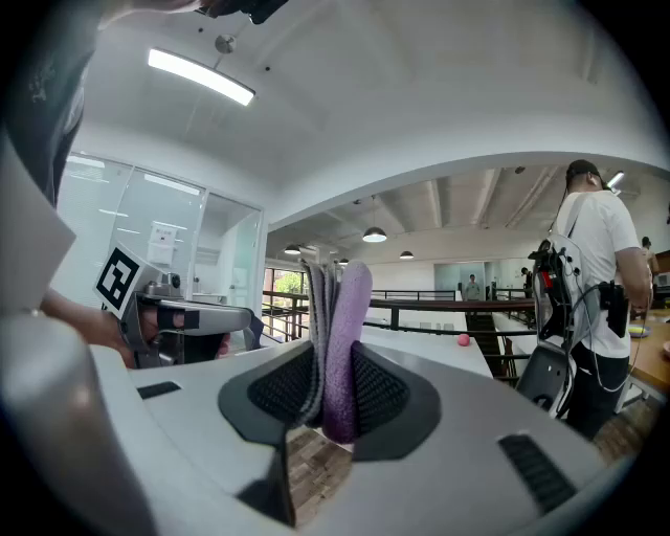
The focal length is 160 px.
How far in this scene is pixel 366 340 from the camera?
0.978 meters

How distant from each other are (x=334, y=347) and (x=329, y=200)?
80.66 inches

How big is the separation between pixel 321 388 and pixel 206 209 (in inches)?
114.94

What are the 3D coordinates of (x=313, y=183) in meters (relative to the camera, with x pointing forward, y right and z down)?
(2.188, -0.337, -1.218)

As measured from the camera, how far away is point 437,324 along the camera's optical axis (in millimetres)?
5117

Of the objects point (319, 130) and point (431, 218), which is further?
point (431, 218)

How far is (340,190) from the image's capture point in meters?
1.827

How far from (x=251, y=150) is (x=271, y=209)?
4.293 feet

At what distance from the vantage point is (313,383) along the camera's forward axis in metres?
0.094

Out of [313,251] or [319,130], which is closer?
[319,130]

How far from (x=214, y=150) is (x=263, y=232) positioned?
1.733 m

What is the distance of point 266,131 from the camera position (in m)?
2.223

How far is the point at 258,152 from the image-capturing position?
2.537 meters

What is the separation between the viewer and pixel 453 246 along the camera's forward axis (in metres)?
5.410

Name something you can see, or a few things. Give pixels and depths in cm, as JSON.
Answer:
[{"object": "cloth", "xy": [338, 334], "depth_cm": 9.9}]

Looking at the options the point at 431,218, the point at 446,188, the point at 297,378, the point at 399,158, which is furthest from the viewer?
the point at 431,218

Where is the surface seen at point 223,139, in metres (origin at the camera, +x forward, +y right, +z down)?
(2.018, -2.015, -2.252)

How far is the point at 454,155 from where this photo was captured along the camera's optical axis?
1061 mm
